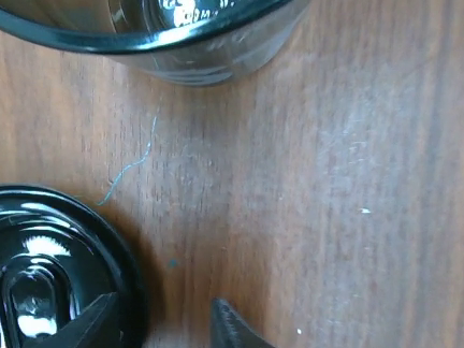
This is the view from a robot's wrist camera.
[INFO] the black plastic lid at 2,266 left/right of gripper: left
[INFO] fingertips to the cup at 119,9: 10.7 cm
[INFO] the black plastic lid at 2,266 forward separation from the gripper tips along the gripper's pointing direction: 1.7 cm
